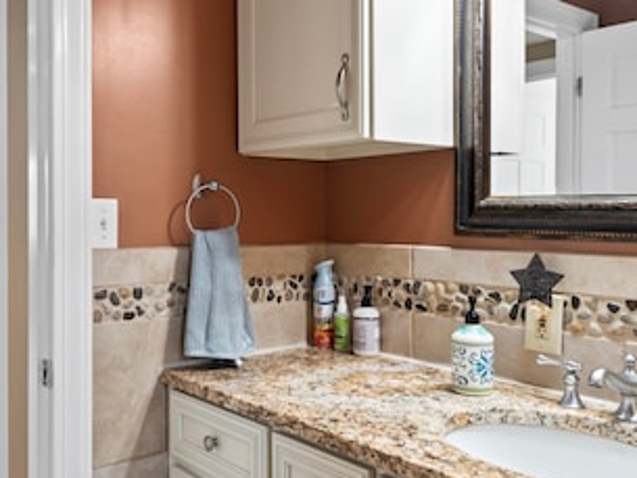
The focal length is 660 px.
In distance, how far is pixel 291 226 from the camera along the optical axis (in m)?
1.95

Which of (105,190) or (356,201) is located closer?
(105,190)

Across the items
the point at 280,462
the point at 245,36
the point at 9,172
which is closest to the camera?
the point at 280,462

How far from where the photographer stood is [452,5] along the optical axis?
1645mm

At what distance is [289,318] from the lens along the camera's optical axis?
1924 mm

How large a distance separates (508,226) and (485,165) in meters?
0.16

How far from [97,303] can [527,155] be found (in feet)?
3.48

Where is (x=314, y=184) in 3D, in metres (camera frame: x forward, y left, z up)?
(2.02, 0.02, 0.17)

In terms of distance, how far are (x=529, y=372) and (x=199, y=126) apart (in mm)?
1004

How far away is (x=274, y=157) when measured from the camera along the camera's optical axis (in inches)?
74.4

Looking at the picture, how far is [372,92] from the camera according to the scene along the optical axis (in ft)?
4.82

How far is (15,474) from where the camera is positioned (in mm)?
2659

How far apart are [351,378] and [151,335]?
0.51 m

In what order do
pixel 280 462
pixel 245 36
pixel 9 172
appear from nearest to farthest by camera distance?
pixel 280 462
pixel 245 36
pixel 9 172

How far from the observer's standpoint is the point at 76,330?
148 cm

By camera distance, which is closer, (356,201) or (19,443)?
(356,201)

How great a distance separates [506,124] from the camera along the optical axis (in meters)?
1.59

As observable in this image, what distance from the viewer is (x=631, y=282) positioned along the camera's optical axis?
4.62ft

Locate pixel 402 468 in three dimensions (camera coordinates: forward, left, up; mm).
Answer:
(1083, -126, -363)

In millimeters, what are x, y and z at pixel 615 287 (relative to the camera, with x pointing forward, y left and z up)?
(1431, -593, -95)

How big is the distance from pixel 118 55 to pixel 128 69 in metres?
0.04

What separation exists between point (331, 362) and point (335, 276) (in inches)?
12.3

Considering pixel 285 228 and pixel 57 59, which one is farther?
pixel 285 228
